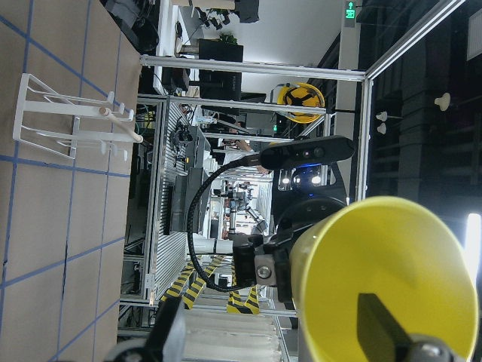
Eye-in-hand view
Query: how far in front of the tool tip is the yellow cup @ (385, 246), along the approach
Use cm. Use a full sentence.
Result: The along-axis distance from the fingertips to the yellow cup @ (385, 246) works out to 5.1cm.
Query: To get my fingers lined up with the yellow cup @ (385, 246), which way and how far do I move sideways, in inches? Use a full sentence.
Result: The lateral offset of the yellow cup @ (385, 246) from the gripper fingertips is 2.9in right.
